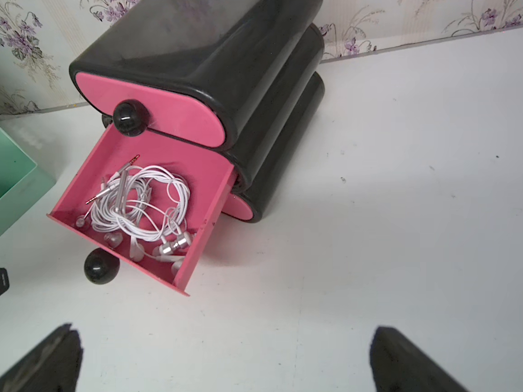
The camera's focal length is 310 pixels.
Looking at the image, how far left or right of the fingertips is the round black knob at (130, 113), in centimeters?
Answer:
Left: 7.7 centimeters
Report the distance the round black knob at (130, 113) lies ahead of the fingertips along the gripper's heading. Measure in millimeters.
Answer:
190 millimeters
